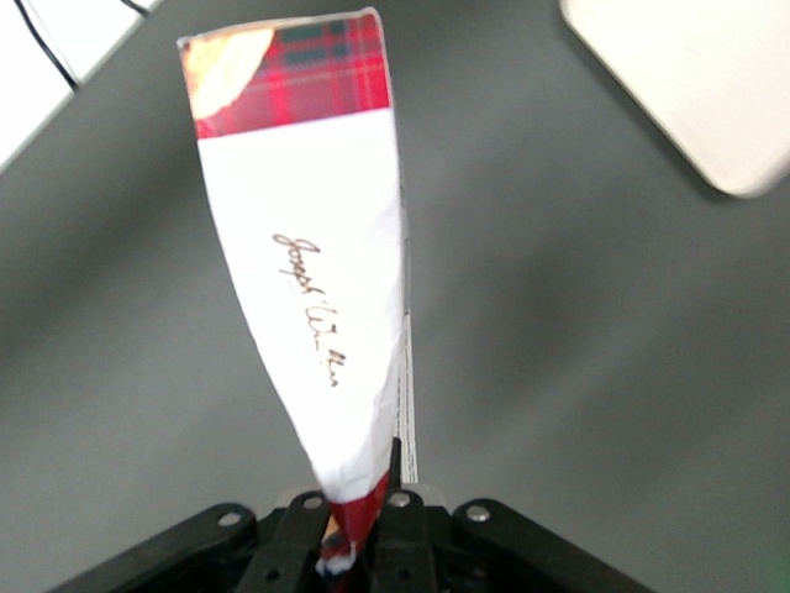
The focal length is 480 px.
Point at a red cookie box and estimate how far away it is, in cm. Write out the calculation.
Pixel: (315, 260)
Edges: (239, 301), (404, 270)
Apparent span = √((404 - 239)² + (301 - 270)²) = 168 px
Physical span ≈ 3.4 cm
Depth = focal length × physical span / apparent span = 480 × 3.4 / 168 = 9.7 cm
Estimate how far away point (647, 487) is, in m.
0.51
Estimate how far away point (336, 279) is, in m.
0.10
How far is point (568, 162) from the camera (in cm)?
45.3
